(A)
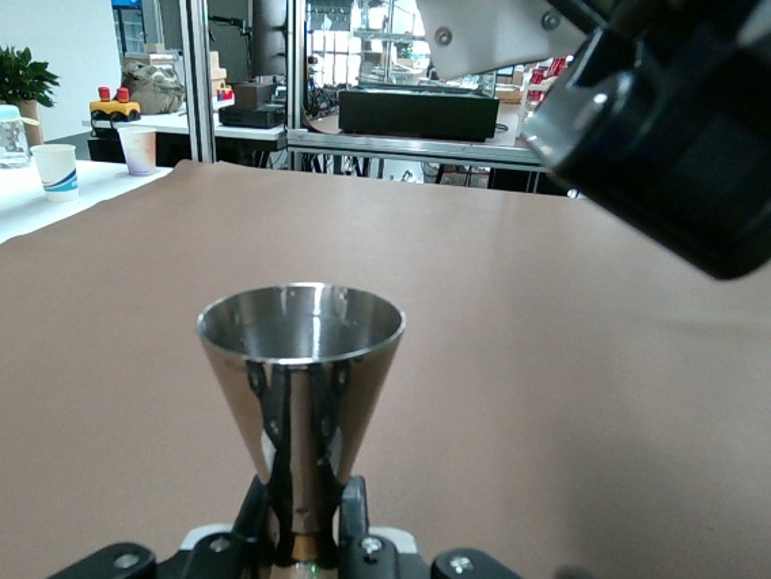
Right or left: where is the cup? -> Left.
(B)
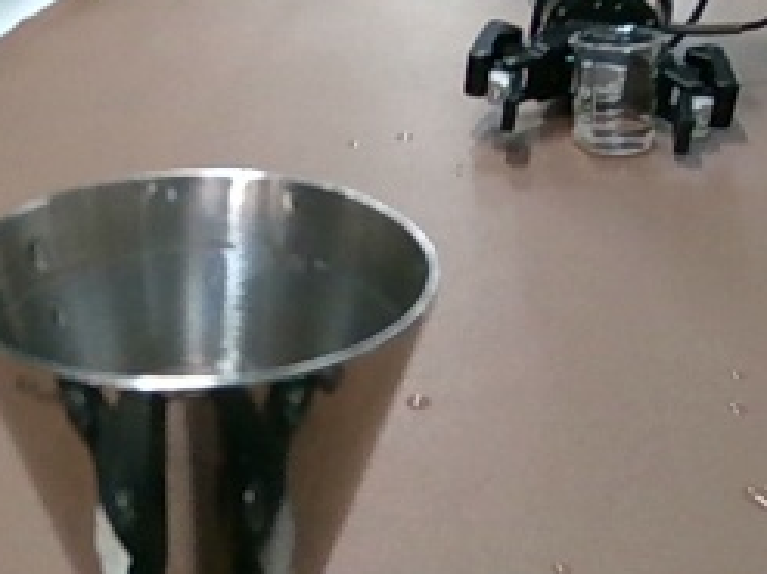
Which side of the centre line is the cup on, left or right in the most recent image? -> Right.
